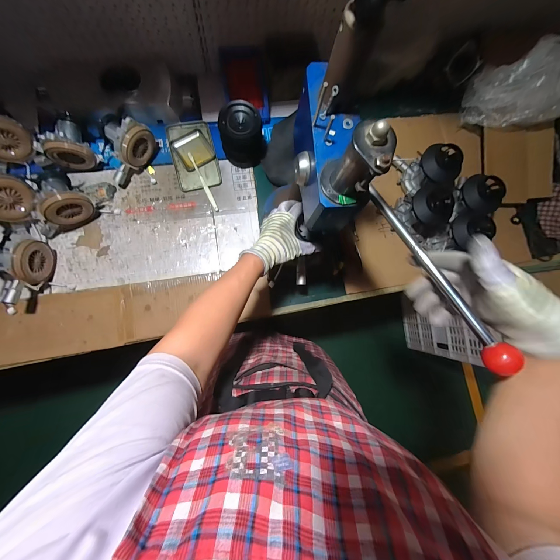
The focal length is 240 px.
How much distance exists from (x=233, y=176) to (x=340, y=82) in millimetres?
474

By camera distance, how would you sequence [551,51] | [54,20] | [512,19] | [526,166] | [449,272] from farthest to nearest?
[512,19], [526,166], [551,51], [54,20], [449,272]

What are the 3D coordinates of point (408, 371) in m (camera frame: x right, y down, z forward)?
(0.722, 0.514, 1.374)

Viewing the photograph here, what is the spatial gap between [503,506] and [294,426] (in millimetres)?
254

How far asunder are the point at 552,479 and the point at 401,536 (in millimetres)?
220

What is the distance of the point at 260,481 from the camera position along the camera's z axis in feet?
0.522

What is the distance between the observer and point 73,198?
0.564 meters

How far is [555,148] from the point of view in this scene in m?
0.769

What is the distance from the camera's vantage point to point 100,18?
55.8cm

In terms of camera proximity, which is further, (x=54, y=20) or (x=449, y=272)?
(x=54, y=20)

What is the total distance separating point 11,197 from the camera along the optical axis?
0.557 meters

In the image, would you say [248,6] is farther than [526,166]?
No

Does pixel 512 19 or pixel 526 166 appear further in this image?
pixel 512 19

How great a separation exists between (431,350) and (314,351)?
785 mm

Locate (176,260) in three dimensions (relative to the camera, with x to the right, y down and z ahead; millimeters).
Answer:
(-279, -53, 661)

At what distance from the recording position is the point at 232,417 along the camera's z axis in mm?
219

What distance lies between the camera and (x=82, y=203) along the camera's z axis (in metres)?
0.584

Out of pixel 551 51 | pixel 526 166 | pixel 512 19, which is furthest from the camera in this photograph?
pixel 512 19

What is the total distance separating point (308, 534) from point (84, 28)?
0.979 metres

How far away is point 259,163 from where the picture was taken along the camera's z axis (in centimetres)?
70.8

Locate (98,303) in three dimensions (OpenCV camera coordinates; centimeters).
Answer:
(-46.9, 6.0, 62.9)

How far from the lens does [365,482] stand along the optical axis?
0.178 metres

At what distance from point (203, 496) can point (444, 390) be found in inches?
58.29
